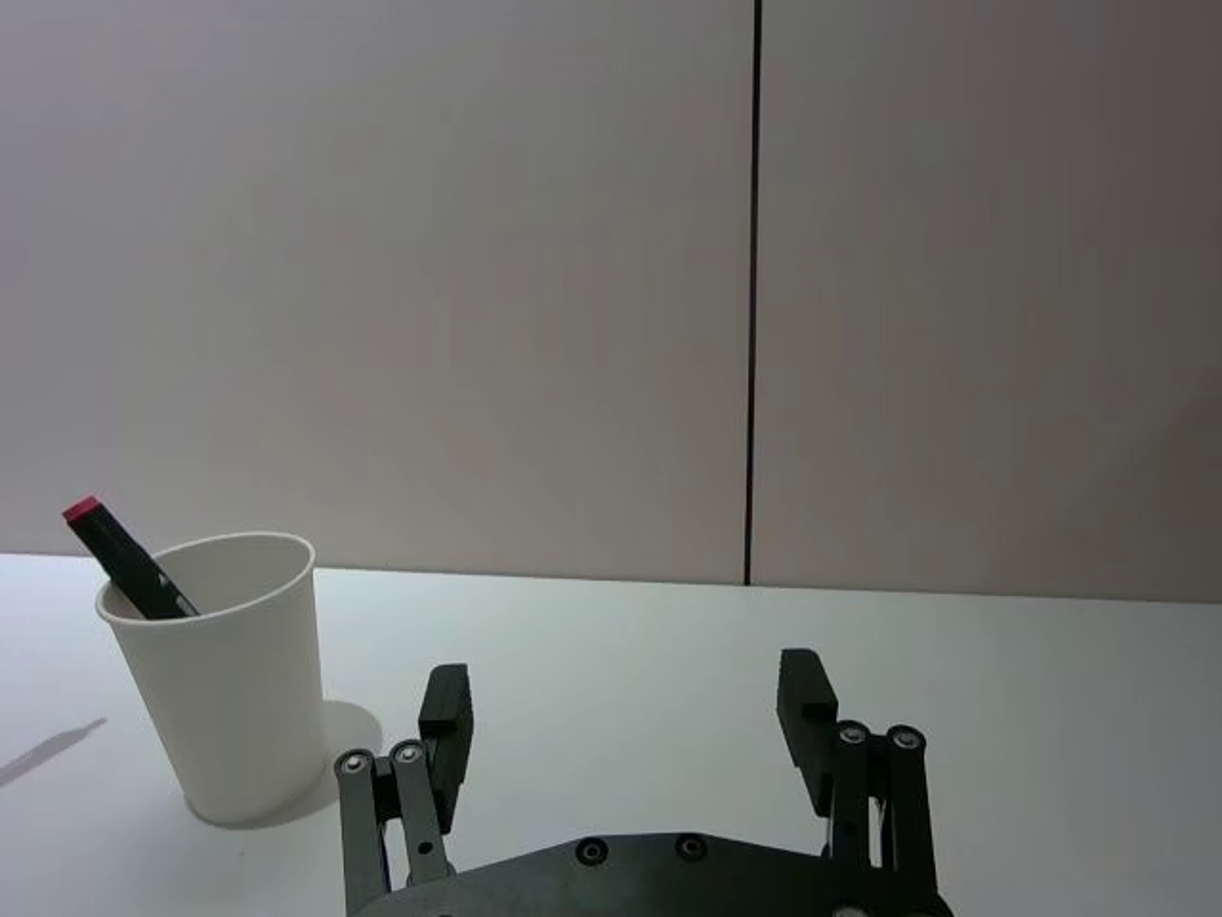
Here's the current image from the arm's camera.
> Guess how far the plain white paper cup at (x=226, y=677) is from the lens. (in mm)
310 millimetres
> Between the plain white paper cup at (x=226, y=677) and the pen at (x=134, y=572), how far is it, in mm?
62 millimetres
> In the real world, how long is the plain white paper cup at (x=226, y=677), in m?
0.130 metres
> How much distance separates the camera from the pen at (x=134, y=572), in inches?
12.6 inches
